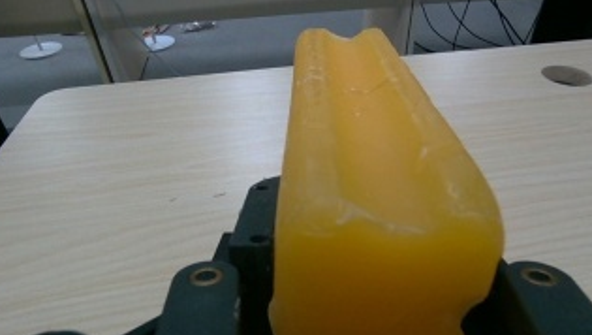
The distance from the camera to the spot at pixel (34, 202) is 29.9 centimeters.
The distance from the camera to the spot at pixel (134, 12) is 159.0 centimeters.
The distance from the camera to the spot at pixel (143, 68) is 200.1 centimeters.
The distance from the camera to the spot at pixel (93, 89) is 44.0 centimeters.
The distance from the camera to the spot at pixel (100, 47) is 163.5 centimeters.
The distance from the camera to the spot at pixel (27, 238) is 27.1 centimeters.
